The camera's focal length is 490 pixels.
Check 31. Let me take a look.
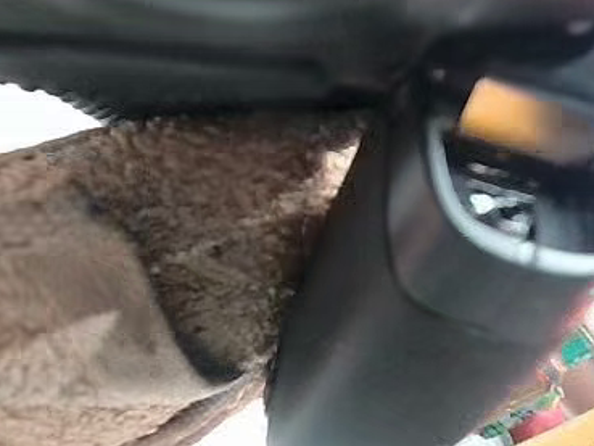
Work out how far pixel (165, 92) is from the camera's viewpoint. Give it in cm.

7.3

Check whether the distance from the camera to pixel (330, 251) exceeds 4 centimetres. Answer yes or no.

Yes

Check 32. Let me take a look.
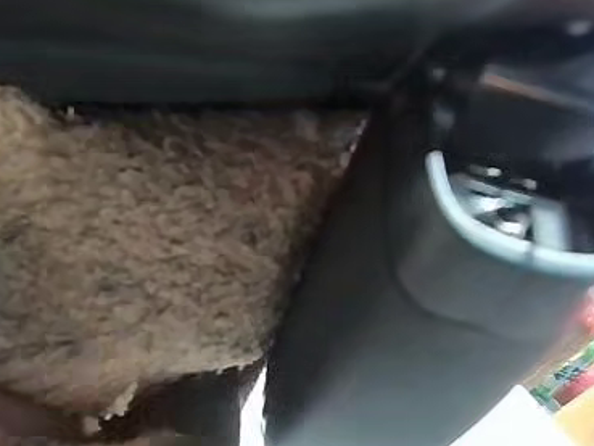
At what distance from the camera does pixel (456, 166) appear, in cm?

6.4

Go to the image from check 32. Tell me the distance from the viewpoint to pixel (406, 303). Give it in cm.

6.7

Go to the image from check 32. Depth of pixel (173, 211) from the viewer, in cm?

7.5

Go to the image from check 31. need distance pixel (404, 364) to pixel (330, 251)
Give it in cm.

2.1

